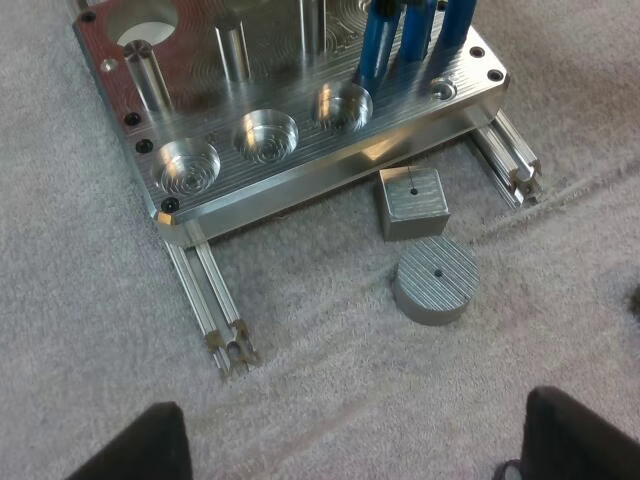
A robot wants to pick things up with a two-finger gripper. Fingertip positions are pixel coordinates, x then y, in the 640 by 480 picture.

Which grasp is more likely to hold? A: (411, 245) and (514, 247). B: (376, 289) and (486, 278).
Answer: B

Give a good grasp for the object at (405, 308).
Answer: [[381, 264], [486, 308]]

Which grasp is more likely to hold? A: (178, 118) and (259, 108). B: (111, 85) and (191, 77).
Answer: B

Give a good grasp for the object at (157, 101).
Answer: [[120, 95], [181, 75]]

